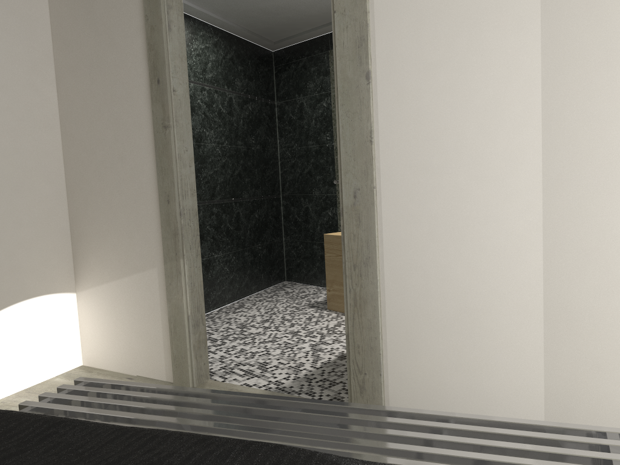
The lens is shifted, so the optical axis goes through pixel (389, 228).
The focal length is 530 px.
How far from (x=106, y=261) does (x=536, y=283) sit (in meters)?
2.78

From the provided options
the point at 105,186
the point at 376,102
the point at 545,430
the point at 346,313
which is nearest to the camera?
the point at 545,430

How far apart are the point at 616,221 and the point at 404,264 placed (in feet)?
3.14

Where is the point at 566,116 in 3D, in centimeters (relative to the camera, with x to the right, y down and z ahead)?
(75, -48, 224)

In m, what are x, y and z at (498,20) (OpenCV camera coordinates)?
(0.48, -0.91, 2.30)

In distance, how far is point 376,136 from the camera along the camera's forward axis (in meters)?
2.51

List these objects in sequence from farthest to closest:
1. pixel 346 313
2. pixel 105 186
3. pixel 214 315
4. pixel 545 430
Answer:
pixel 214 315, pixel 105 186, pixel 346 313, pixel 545 430

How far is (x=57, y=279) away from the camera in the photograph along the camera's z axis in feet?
11.7

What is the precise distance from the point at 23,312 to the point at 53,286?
0.83 ft

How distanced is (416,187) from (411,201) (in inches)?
2.9

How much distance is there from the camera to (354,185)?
2580mm

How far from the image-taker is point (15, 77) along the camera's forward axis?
3285 mm

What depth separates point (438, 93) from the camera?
241 cm

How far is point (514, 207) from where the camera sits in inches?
93.0

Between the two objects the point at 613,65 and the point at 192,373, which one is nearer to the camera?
the point at 613,65

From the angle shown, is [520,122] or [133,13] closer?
[520,122]

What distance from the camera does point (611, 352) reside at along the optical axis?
2.26m

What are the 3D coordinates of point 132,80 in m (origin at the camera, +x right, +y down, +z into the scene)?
(-1.56, -0.90, 3.22)

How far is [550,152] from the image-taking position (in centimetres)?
229

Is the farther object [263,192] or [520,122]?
[263,192]

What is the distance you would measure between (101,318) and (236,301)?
1998 mm

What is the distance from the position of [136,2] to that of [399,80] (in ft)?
5.95

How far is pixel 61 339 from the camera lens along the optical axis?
11.7ft
